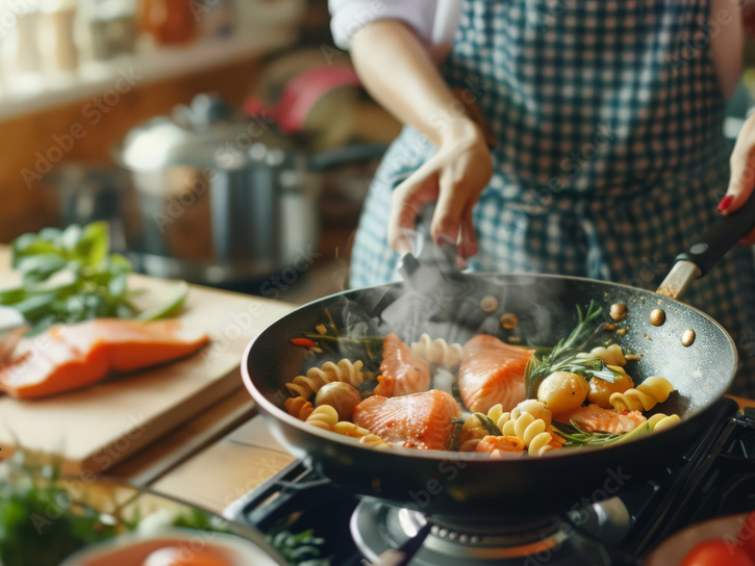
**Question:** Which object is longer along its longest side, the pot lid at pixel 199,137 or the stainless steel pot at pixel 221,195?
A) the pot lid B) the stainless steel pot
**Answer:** B) the stainless steel pot

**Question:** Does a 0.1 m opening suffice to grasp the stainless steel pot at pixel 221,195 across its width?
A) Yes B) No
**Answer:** B) No

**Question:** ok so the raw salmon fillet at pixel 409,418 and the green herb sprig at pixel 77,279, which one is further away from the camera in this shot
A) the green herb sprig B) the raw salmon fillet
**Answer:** A) the green herb sprig

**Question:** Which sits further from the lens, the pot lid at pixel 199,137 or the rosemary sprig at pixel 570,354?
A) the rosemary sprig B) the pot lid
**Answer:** B) the pot lid

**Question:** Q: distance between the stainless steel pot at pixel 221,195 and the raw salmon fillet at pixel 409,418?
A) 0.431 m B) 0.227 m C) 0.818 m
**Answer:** C) 0.818 m

